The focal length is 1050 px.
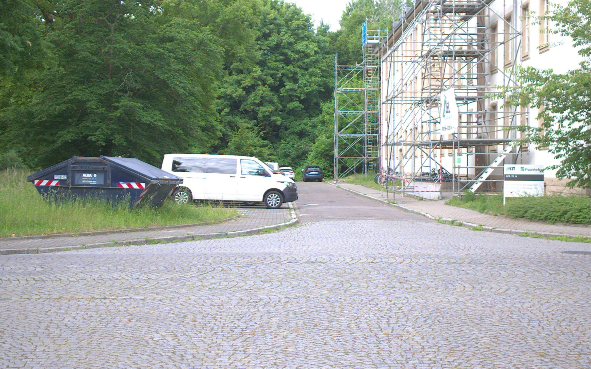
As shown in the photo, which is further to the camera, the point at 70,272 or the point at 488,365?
the point at 70,272

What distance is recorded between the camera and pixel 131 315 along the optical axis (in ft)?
34.3

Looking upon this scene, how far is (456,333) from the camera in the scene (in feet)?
31.0

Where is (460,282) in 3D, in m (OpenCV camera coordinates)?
(2.16, 1.31, 13.62)

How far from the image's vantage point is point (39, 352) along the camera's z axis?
336 inches

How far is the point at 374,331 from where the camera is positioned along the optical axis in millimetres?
9667

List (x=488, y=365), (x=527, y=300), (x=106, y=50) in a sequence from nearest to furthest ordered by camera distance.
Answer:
(x=488, y=365) < (x=527, y=300) < (x=106, y=50)

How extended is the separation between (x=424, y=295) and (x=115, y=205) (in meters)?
14.5

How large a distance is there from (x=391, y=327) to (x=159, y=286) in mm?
4095

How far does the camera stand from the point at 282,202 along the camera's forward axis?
3905cm

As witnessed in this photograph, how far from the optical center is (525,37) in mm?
42245

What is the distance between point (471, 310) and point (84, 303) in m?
4.09

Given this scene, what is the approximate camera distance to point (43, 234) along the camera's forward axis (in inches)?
875

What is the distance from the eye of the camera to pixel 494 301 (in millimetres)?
11677

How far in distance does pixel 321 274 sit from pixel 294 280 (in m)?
0.83

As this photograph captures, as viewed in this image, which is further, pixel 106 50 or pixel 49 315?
pixel 106 50

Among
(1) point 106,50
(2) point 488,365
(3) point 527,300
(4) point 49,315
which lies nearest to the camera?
(2) point 488,365

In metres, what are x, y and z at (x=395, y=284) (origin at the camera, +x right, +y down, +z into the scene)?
(1.29, 1.30, 13.32)

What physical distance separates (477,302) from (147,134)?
45340 mm

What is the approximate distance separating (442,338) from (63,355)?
10.6 ft

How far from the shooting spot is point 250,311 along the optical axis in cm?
1079

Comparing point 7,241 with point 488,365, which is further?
point 7,241

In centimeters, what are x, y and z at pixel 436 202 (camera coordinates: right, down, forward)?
(554, 85, 4074)
